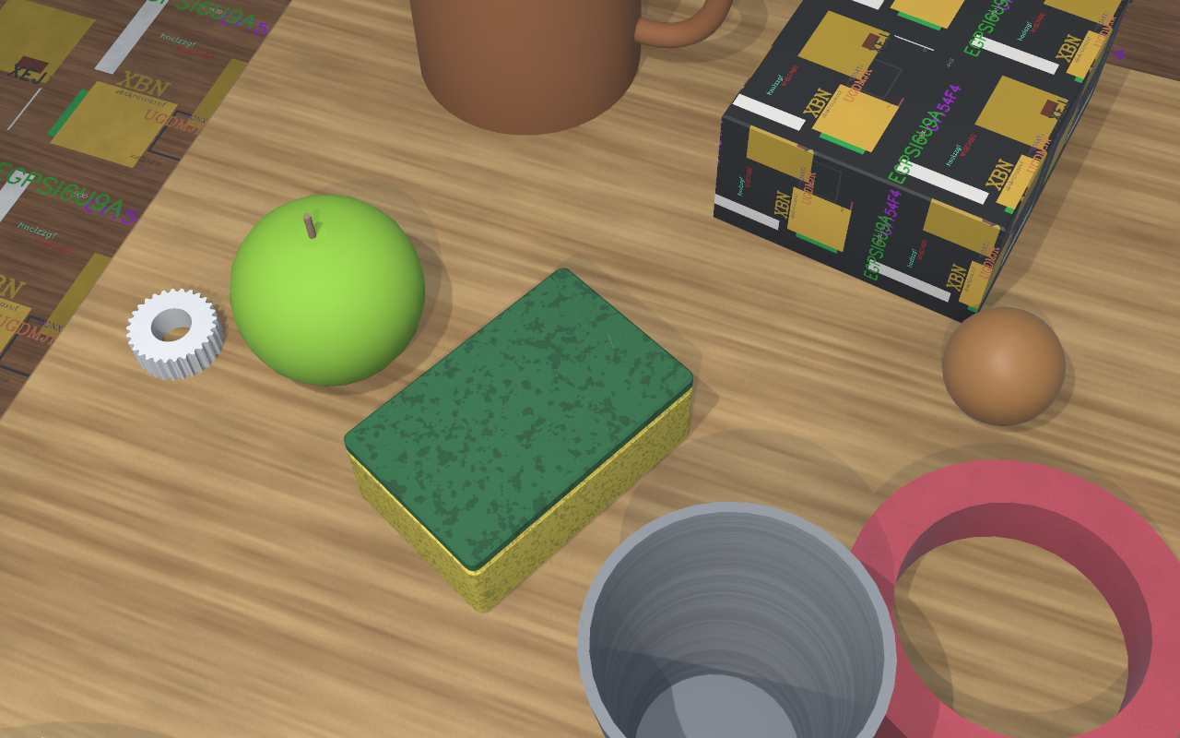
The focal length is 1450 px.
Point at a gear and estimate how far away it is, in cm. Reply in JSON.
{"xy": [182, 350], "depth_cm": 50.4}
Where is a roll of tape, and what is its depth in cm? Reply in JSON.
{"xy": [1060, 530], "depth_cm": 45.8}
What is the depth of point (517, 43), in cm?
52.9
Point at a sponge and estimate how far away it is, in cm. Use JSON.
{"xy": [521, 436], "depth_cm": 45.3}
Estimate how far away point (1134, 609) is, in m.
0.443
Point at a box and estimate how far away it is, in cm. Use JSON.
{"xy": [910, 135], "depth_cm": 49.3}
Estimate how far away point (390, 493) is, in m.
0.448
